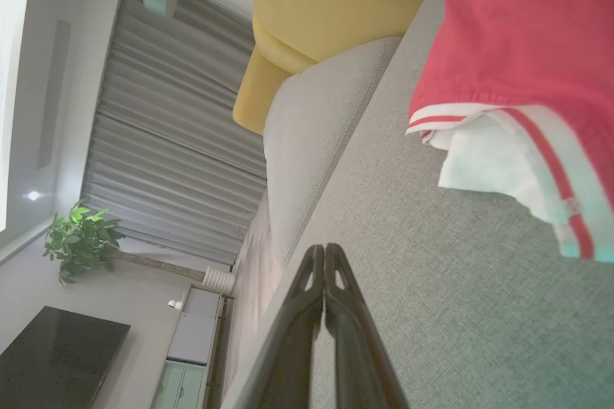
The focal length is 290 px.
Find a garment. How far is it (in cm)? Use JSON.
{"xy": [567, 67], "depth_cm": 10.0}
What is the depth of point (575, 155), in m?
0.087
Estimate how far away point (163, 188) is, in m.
3.485
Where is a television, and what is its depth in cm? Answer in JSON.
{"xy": [41, 381], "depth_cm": 187.6}
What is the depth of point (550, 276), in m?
0.119
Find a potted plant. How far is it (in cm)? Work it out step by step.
Position in the image: (82, 235)
Opposite edges: (72, 207), (91, 269)
Span in pixels = √((91 − 72)² + (269 − 207)²) = 65 px
Physical span ≈ 66.1 cm
Depth = focal length × physical span / span in pixels = 290 × 66.1 / 65 = 294.9 cm
